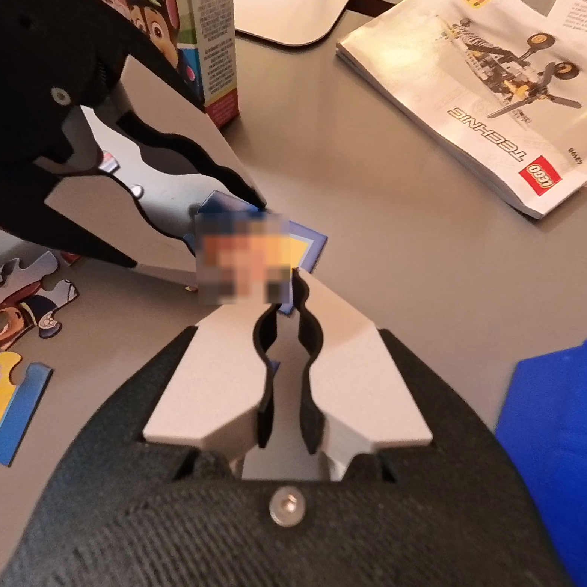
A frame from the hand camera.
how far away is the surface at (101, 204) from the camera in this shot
127 mm

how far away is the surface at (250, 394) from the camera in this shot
73 mm

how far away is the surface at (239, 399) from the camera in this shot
72 mm

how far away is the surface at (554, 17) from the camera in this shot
237 mm

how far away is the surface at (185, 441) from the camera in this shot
63 mm

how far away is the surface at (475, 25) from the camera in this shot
233 mm

